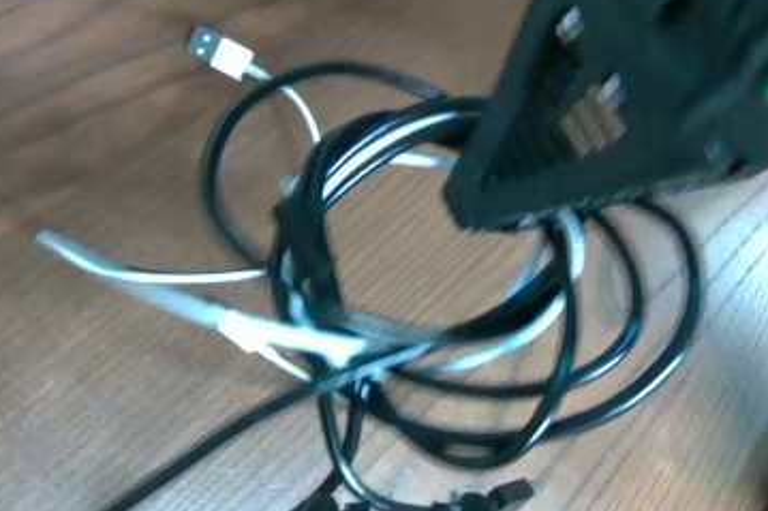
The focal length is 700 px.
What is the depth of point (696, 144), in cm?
13.7
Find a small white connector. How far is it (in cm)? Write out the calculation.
Location: (221, 52)
Endpoints: (191, 37), (249, 68)
Apparent span = sqrt((249 - 191)^2 + (68 - 37)^2) = 66 px
Physical span ≈ 2.8 cm
Depth = focal length * physical span / apparent span = 700 * 2.8 / 66 = 29.7 cm
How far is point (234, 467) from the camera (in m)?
0.279
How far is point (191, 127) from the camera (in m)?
0.295
